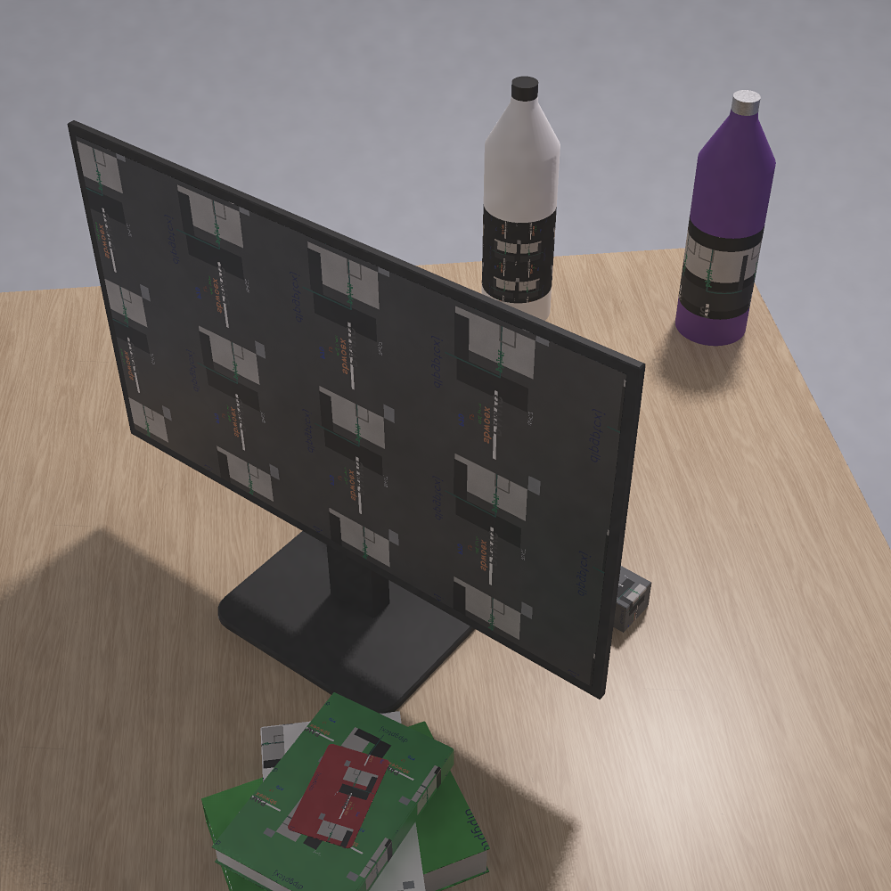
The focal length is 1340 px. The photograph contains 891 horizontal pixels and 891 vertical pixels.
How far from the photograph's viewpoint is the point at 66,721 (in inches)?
48.08

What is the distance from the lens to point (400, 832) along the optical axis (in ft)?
3.447

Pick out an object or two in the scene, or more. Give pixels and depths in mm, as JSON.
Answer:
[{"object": "card", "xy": [339, 796], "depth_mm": 1067}, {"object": "monitor", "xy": [367, 431], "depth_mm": 1121}]

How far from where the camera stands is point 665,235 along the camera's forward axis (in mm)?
3382

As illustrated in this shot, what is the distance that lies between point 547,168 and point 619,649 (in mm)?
574

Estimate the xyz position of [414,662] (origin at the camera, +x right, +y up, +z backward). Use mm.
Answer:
(-29, -204, -1260)

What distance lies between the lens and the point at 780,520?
4.646 feet

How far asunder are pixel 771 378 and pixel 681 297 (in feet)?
0.489

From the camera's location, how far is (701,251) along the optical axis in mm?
1572

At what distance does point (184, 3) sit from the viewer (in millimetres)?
4462

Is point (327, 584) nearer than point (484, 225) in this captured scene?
Yes

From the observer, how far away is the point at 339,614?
51.37 inches

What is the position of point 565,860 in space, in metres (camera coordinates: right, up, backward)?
(0.100, -0.345, -1.114)

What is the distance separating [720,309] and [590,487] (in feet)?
2.271

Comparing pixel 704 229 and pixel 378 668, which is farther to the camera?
pixel 704 229

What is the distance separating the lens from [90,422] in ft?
5.046

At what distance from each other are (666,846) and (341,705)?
0.297m

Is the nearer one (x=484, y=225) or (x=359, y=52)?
(x=484, y=225)
